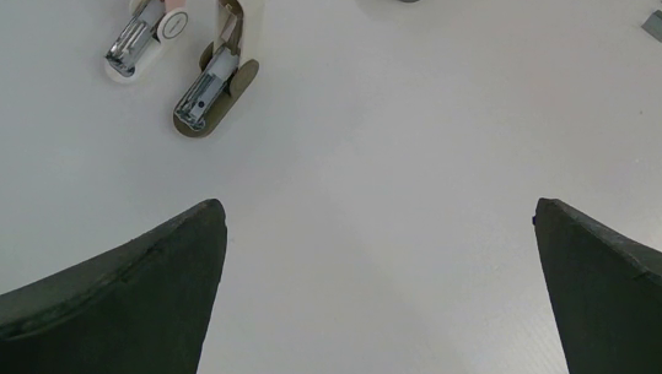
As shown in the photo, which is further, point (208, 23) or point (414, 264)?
point (208, 23)

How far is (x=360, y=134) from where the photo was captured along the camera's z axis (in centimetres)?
34.1

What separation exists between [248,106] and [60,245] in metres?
0.153

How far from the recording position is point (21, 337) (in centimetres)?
7.2

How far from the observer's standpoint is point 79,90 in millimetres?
368

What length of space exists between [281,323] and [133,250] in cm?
24.8

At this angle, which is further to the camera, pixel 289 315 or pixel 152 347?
pixel 289 315

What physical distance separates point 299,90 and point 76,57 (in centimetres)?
15.3

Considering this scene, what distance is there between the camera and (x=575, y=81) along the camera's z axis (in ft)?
1.054

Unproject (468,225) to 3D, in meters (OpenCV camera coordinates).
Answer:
(0.087, 0.024, 0.330)

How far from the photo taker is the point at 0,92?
376mm

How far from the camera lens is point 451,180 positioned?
33.2 centimetres

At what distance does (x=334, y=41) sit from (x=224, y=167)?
0.359 ft

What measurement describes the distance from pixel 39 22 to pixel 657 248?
432 mm

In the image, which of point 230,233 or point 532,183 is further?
point 230,233

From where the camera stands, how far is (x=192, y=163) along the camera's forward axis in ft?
1.168

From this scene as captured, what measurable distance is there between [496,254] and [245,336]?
0.167 m

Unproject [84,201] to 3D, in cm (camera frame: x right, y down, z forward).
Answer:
(-16.0, 0.9, 36.6)

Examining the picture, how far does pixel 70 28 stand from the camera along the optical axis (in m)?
0.369

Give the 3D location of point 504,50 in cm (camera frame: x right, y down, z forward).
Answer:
(11.2, -8.8, 32.8)

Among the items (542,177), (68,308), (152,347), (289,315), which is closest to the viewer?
(68,308)

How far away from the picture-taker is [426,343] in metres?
0.333

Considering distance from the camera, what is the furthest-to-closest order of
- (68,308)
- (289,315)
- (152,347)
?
(289,315)
(152,347)
(68,308)
